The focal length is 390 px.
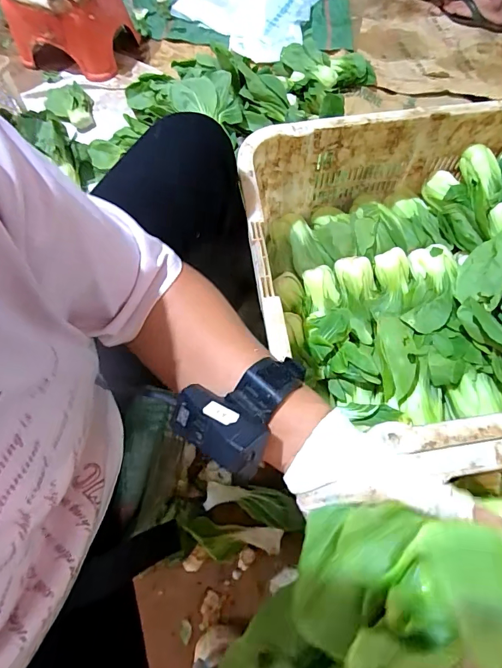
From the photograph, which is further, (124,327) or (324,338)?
(324,338)

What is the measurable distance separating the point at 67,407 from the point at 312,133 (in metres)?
0.498

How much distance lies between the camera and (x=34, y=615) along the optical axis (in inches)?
9.94

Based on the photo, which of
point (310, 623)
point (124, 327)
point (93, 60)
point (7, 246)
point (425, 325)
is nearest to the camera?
point (7, 246)

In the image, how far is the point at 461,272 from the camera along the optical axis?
0.600 metres

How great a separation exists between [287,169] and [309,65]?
675mm

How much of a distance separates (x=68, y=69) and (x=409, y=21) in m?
1.147

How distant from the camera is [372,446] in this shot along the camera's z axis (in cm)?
27.0

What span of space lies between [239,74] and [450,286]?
0.669 meters

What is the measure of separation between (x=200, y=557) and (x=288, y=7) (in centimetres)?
149.4

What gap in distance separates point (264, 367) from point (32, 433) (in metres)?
0.147

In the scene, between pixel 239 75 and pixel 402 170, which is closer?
pixel 402 170

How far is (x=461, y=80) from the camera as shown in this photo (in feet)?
3.228

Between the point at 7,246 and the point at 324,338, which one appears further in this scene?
the point at 324,338

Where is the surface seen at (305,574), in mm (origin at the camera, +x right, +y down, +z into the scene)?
(33, 128, 248)

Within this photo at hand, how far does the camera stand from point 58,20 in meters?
0.955

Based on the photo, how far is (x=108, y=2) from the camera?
3.421ft

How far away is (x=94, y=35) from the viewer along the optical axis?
1016mm

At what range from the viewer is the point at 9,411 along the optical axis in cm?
23.5

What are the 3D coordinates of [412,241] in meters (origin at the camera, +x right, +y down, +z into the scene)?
(0.300, -0.176, 0.686)

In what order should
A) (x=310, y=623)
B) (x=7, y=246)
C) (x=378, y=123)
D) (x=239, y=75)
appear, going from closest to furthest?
(x=7, y=246)
(x=310, y=623)
(x=378, y=123)
(x=239, y=75)

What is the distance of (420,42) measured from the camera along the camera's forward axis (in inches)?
42.32

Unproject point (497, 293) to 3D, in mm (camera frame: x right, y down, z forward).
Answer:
(362, -64, 548)
